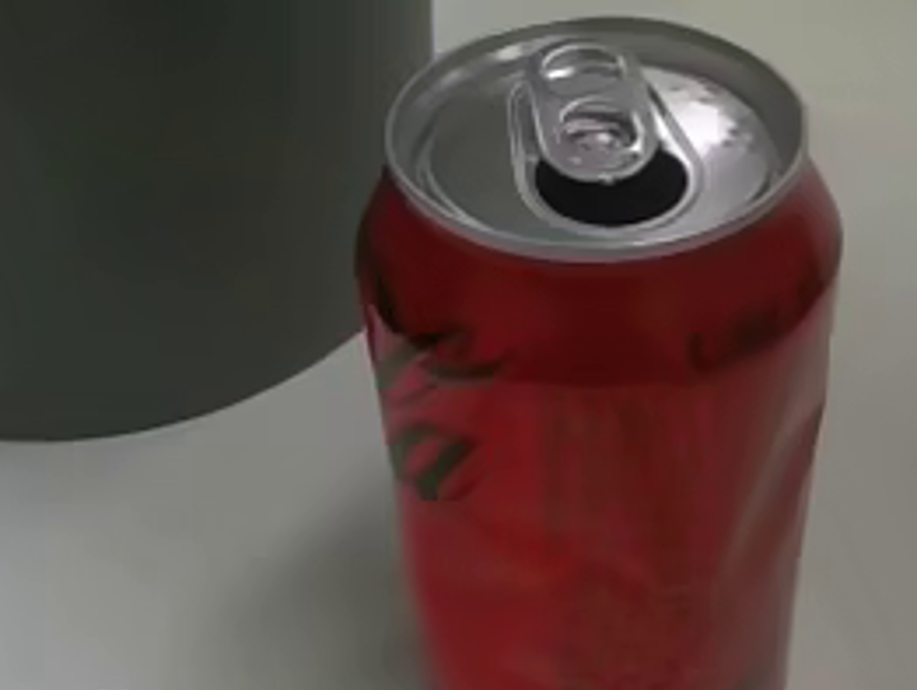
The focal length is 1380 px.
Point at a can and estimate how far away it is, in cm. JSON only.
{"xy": [600, 327], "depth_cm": 16.1}
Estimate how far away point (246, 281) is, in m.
0.294
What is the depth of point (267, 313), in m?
0.303
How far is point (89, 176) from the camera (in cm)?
25.9
